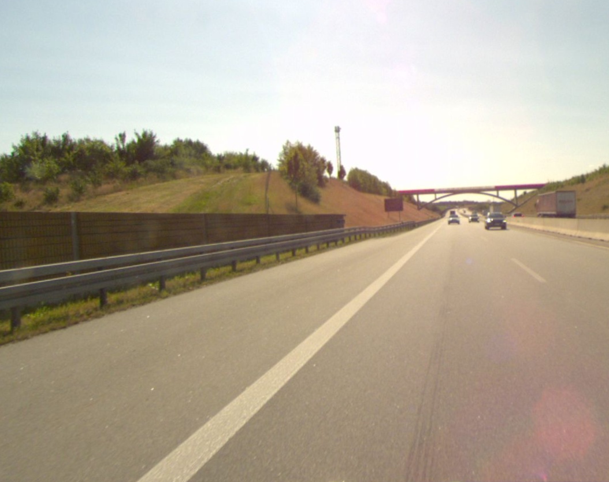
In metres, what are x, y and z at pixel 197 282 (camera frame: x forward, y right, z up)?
(15.75, -2.59, -1.09)

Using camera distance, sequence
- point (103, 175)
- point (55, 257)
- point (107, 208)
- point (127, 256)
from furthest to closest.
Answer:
point (103, 175)
point (107, 208)
point (127, 256)
point (55, 257)

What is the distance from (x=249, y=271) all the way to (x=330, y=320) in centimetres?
844

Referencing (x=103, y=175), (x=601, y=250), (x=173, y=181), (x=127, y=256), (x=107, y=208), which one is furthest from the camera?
(x=173, y=181)

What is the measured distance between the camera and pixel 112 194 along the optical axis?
55331mm

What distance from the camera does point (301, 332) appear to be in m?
8.09

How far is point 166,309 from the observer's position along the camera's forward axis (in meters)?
11.4

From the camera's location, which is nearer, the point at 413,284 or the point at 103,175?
the point at 413,284

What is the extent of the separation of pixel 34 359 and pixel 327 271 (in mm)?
9300

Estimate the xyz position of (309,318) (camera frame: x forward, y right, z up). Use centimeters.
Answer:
(916, 21, -129)

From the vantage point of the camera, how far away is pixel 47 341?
9133mm

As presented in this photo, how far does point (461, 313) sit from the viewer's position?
833cm

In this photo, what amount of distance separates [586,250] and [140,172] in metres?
54.8

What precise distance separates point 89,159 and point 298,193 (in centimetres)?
2958

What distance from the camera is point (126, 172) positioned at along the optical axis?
6276cm

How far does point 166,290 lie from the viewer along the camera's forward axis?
1459cm

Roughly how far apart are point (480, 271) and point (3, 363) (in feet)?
33.2

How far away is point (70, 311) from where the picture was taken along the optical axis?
1203cm

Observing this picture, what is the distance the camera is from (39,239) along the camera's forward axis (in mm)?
12267

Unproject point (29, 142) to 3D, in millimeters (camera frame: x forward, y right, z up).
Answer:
(68357, -28215, 10909)

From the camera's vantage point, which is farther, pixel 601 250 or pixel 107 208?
pixel 107 208

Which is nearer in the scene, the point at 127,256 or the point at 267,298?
the point at 267,298

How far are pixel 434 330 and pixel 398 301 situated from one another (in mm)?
2648
